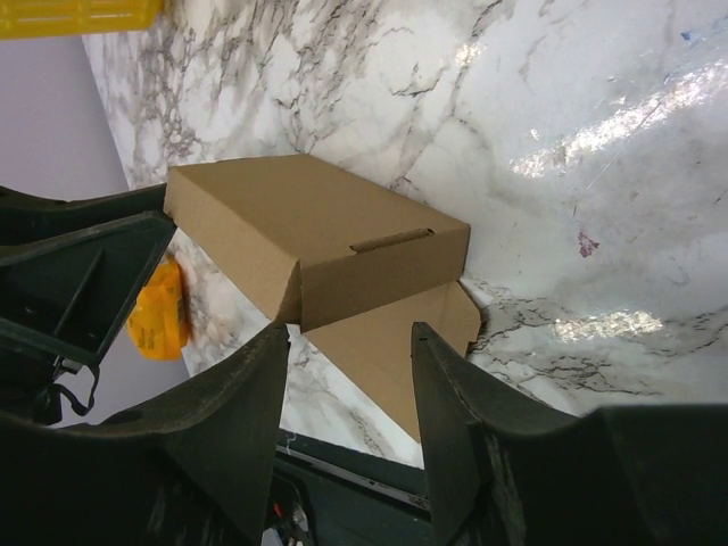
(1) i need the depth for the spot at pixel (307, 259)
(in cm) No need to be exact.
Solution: Roughly 14 centimetres from the viewpoint.
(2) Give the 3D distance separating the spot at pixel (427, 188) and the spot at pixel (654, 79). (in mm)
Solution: Looks like 97 millimetres.
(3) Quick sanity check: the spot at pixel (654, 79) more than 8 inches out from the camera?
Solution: No.
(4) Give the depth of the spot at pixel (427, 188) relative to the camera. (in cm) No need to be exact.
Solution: The camera is 20 centimetres from the spot at pixel (427, 188).
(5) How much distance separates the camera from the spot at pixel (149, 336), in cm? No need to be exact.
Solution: I'd estimate 58 centimetres.
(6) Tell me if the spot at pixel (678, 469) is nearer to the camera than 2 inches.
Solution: Yes.
